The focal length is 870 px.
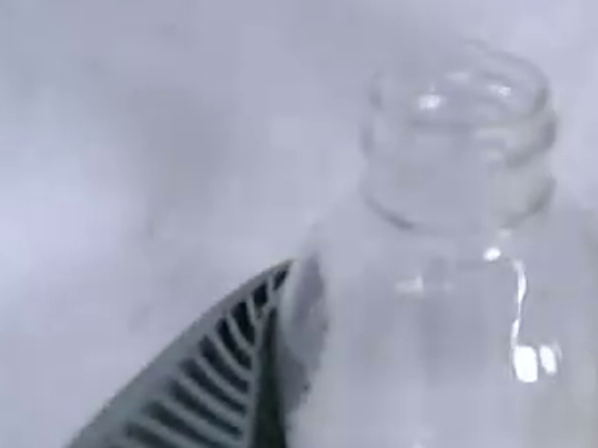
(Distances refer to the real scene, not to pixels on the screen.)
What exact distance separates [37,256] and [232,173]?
37mm

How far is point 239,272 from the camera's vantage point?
15.8cm

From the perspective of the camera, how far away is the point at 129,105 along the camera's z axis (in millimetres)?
150

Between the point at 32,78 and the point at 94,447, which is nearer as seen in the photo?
the point at 94,447

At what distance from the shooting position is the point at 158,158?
153mm

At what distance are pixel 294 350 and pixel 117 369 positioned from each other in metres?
0.06

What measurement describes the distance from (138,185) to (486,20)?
0.07 m

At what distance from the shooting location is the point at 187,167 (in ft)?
0.50

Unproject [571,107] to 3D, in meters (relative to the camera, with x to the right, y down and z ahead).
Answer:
(0.046, -0.019, 0.142)

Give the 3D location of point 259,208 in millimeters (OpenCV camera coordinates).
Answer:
(-7, -3, 154)

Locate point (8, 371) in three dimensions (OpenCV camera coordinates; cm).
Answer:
(-5.1, 2.6, 16.9)

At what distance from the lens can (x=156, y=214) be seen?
156mm

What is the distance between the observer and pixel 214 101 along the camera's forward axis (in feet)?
0.49

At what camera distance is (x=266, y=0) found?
0.14m

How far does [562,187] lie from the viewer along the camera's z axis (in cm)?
14.7

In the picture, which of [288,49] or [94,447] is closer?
[94,447]

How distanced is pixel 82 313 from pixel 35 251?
1.4cm

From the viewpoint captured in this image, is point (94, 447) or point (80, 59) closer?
point (94, 447)

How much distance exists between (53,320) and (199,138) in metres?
0.04

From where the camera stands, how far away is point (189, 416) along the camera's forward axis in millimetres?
100

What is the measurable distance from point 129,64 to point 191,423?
7.0 cm
